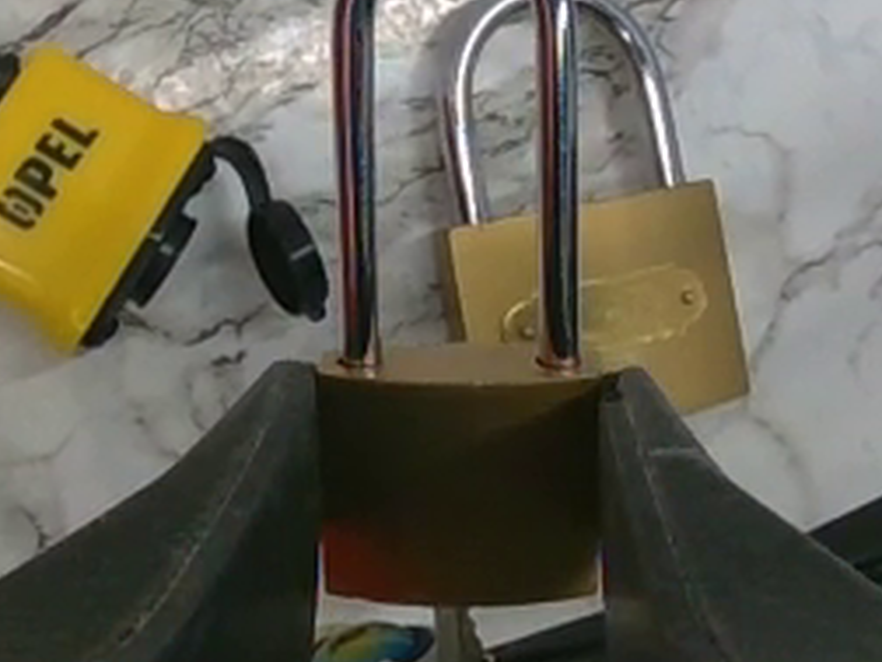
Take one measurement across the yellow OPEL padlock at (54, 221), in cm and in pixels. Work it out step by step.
True size: about 4.2 cm
Edges: (14, 303), (122, 87)
Apparent size = sqrt((122 - 14)^2 + (303 - 87)^2) = 241 px
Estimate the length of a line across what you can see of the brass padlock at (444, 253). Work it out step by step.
True size: about 2.4 cm
Edges: (341, 253), (575, 253)
Apparent size = 575 - 341 = 234 px
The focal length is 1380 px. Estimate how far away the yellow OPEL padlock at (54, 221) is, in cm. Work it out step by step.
Distance = focal length * true size / apparent size = 1380 * 4.2 / 241 = 24.0 cm
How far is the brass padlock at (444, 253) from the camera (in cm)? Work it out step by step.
Distance = focal length * true size / apparent size = 1380 * 2.4 / 234 = 14.2 cm
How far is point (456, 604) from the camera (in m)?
0.14
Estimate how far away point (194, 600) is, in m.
0.09
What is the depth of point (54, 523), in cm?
25.9
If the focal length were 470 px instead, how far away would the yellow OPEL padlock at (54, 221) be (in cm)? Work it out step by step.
Distance = focal length * true size / apparent size = 470 * 4.2 / 241 = 8.2 cm
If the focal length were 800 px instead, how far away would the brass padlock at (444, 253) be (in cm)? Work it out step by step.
Distance = focal length * true size / apparent size = 800 * 2.4 / 234 = 8.2 cm
